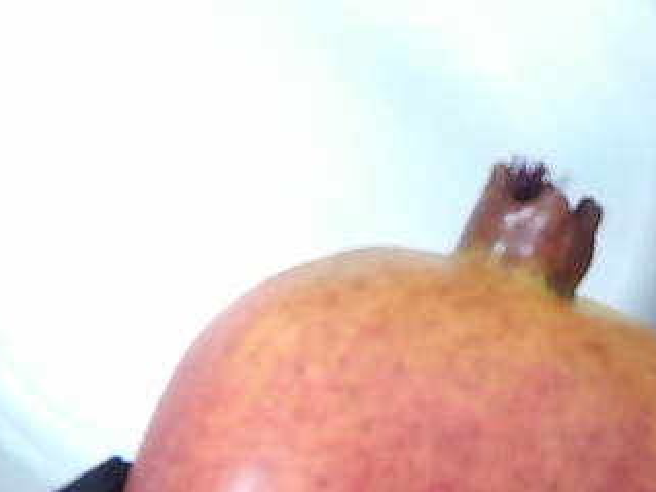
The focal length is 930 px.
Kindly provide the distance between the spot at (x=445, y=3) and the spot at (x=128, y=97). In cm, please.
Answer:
7.9 cm
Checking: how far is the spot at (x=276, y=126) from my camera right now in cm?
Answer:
22.1 cm
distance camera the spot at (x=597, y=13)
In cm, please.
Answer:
20.2 cm
